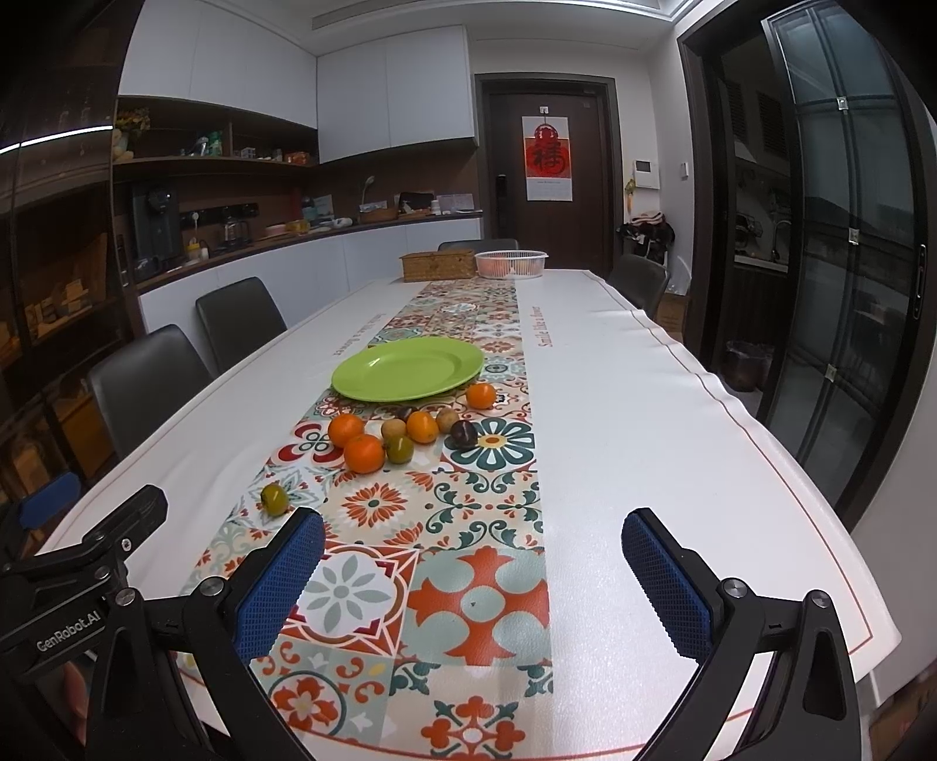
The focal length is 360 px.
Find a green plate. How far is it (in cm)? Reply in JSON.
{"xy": [411, 368], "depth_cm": 53.6}
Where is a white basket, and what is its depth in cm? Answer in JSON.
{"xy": [496, 265], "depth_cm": 118.7}
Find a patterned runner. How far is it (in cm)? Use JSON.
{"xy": [414, 640], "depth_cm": 18.6}
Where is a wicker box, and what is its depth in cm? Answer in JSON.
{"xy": [454, 263], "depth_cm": 121.3}
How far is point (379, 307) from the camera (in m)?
0.950
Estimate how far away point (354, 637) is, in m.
0.187
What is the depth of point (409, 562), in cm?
24.4
